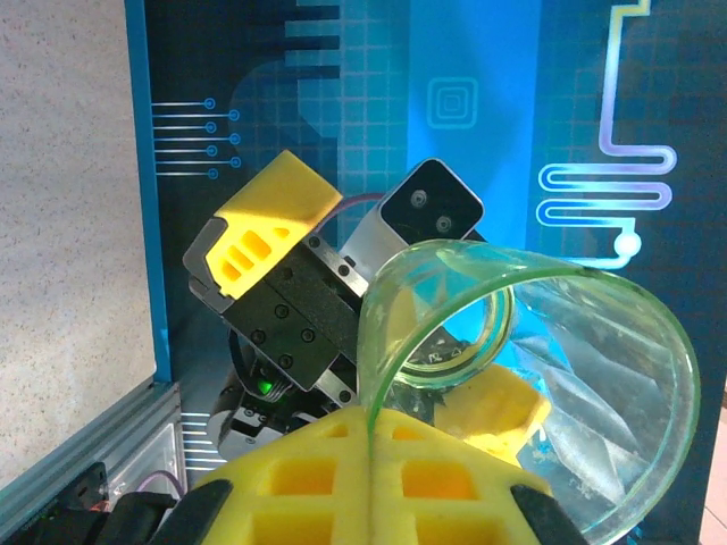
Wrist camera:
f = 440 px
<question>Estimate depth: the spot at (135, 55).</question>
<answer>It's about 26.5 in away.</answer>
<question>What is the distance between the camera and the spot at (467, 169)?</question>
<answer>Around 27.1 in.</answer>
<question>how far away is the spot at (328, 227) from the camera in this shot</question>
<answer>Roughly 28.5 in.</answer>
